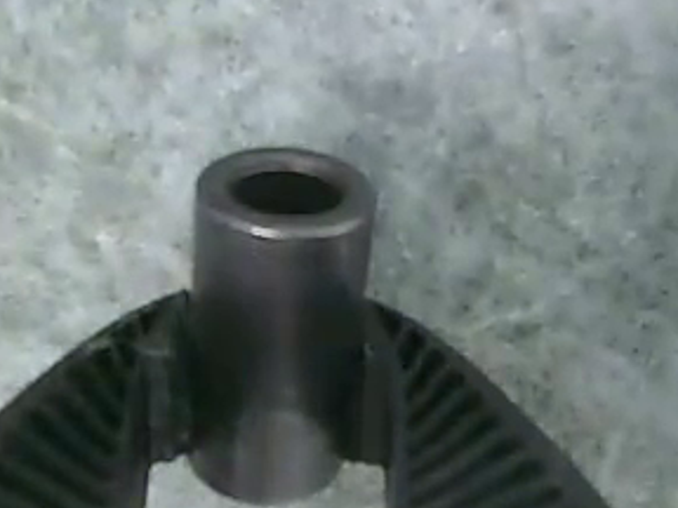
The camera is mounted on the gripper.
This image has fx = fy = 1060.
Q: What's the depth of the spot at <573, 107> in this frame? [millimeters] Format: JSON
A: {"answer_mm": 143}
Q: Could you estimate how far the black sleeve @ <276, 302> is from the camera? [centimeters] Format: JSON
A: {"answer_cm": 11.2}
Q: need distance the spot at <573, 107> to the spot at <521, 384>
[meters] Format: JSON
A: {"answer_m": 0.039}
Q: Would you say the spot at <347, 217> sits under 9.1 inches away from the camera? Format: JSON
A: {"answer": true}
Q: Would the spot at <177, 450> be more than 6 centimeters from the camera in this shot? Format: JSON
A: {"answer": true}
